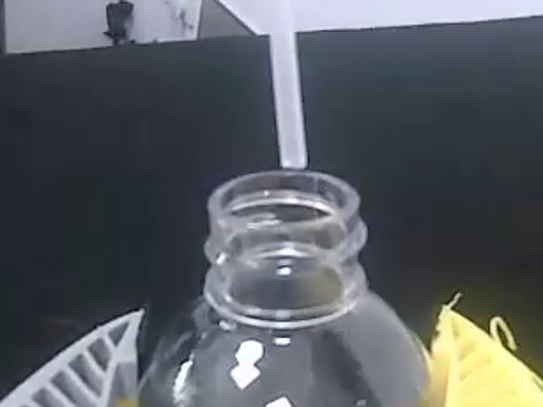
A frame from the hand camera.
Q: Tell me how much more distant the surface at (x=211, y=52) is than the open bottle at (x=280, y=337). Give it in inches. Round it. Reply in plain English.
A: The gap is 18 in.
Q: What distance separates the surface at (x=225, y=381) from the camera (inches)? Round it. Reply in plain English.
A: Somewhere near 4 in.
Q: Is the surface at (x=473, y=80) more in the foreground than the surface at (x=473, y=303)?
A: no
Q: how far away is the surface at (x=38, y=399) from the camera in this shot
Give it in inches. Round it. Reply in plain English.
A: The surface at (x=38, y=399) sits about 4 in away.
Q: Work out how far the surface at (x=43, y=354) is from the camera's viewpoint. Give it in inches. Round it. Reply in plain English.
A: Maybe 12 in.
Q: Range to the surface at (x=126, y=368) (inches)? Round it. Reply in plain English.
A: Roughly 5 in from the viewpoint.
